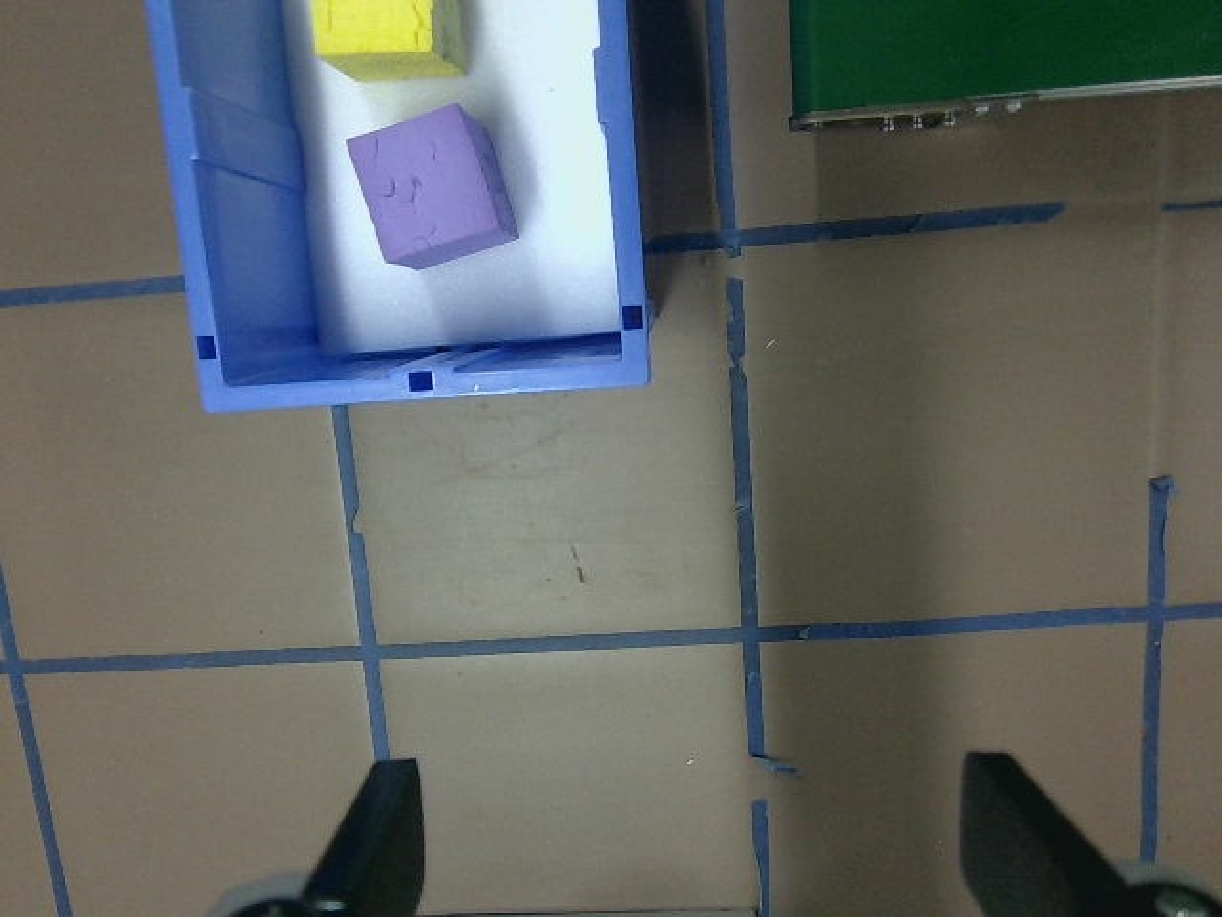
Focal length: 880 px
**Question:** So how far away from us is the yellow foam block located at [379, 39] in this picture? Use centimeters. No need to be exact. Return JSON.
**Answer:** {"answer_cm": 41}

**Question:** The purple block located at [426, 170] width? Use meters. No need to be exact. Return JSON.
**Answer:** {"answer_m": 0.07}

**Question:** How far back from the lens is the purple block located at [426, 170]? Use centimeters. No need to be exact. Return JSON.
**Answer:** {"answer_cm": 42}

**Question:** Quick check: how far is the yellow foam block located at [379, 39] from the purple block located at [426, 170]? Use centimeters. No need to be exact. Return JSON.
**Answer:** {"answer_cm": 6}

